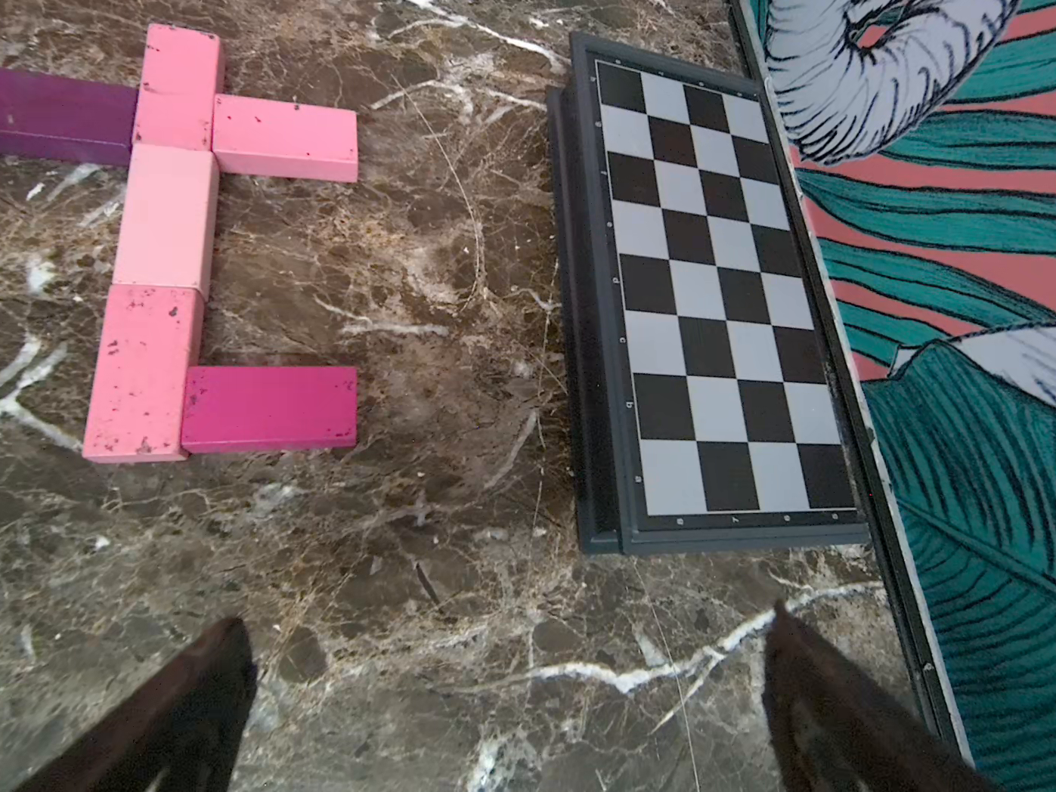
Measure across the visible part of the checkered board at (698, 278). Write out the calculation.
Real span ~ 24.6 cm
Endpoints: (674, 60), (728, 546)
Span in pixels = sqrt((728 - 674)**2 + (546 - 60)**2) = 489 px
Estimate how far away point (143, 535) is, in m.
0.181
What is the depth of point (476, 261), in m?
0.259
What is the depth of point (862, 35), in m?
0.381
